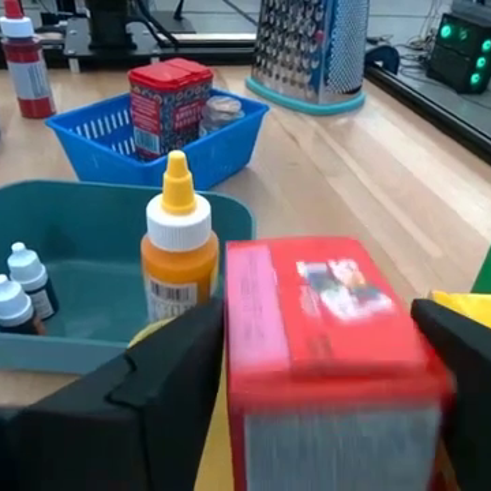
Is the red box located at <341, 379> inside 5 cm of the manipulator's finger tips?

Yes.

